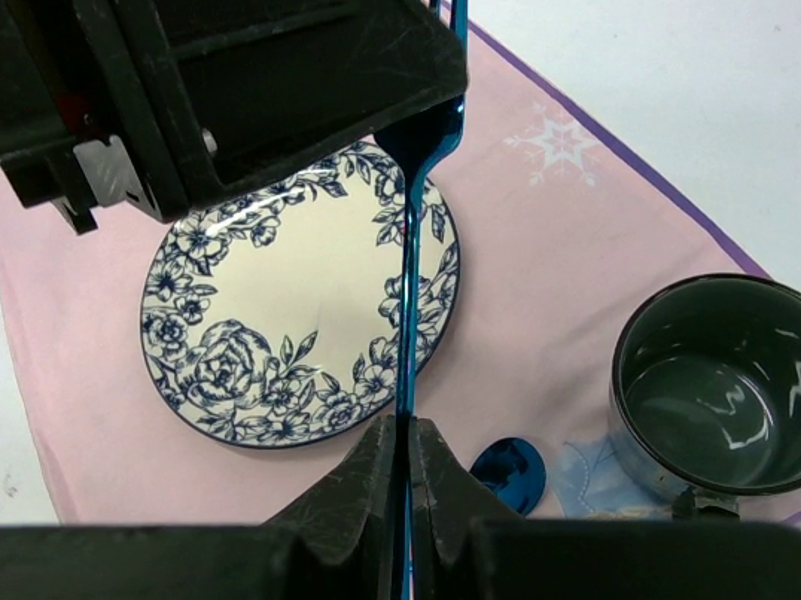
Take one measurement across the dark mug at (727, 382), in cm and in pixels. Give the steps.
Actual span: about 8.9 cm
Edge pixels: (685, 280), (774, 494)
Span in pixels = sqrt((774 - 685)^2 + (494 - 280)^2) = 232 px
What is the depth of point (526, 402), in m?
0.325
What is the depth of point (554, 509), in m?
0.301
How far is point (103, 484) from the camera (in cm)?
37.4
